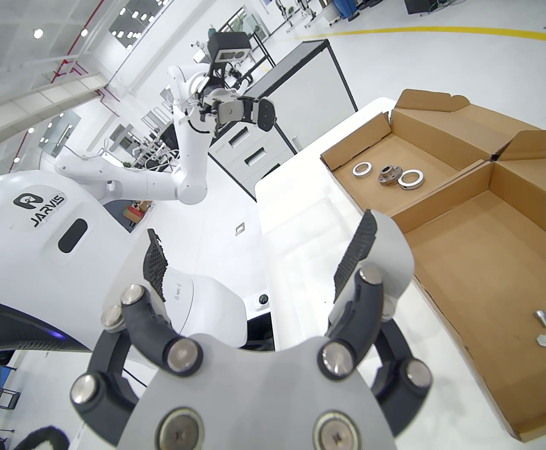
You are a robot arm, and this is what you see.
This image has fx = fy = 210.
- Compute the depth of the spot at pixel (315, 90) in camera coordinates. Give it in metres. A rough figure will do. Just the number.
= 0.92
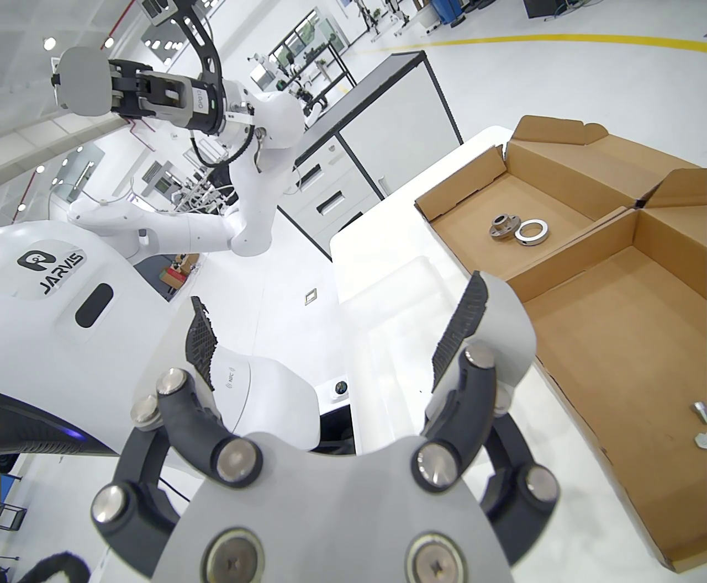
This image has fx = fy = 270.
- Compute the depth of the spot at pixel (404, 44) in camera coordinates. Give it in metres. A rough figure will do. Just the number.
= 4.23
